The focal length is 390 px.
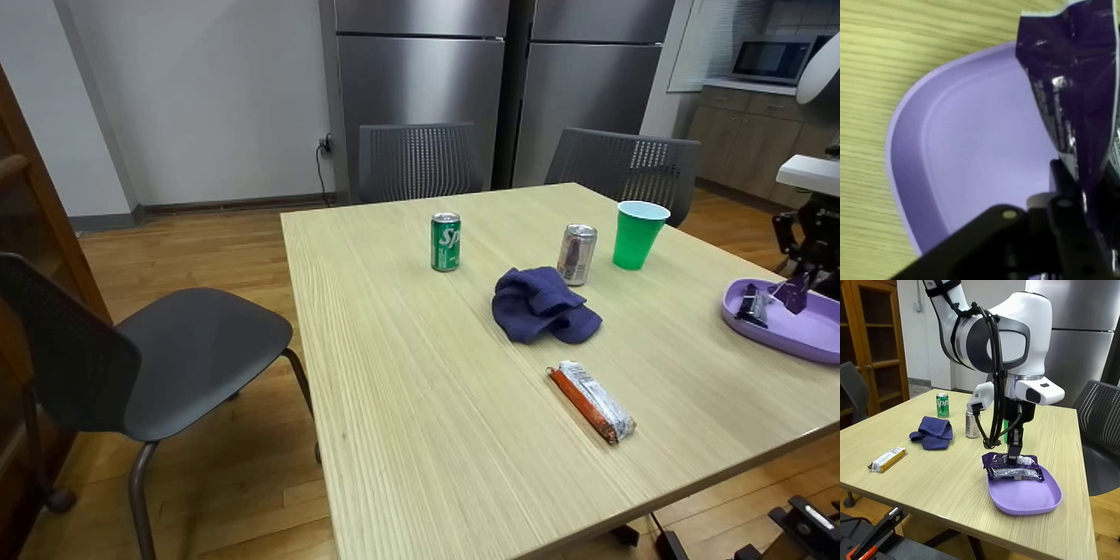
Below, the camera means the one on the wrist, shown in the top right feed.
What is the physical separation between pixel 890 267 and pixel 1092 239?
0.740 ft

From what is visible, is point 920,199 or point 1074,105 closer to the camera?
point 1074,105

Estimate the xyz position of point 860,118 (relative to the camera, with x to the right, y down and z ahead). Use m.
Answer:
(-0.075, -0.014, 0.255)

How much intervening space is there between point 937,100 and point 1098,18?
0.133m

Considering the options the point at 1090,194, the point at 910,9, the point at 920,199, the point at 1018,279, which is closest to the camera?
the point at 1018,279

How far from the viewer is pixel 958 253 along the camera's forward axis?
4.03 inches

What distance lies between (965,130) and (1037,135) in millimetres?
47

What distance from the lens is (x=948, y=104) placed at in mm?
246

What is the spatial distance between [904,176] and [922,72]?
0.213 ft

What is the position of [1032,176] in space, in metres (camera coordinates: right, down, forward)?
(0.035, 0.024, 0.260)

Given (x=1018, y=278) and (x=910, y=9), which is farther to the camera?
(x=910, y=9)

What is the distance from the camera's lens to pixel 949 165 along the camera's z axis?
0.261m

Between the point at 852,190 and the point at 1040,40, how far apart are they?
0.185 m

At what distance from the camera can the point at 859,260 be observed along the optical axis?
0.290 metres

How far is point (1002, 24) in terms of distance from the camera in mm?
231

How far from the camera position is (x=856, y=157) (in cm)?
26.3

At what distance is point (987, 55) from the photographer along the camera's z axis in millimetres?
206

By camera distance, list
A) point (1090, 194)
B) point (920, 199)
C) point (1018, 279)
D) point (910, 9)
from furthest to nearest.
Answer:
1. point (920, 199)
2. point (910, 9)
3. point (1090, 194)
4. point (1018, 279)

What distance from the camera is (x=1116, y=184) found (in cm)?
13.8

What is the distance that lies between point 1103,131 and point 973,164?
133 millimetres

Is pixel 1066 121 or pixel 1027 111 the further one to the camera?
pixel 1027 111

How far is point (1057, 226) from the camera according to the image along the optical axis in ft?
0.346

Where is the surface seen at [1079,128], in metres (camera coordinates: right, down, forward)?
(0.036, -0.004, 0.137)
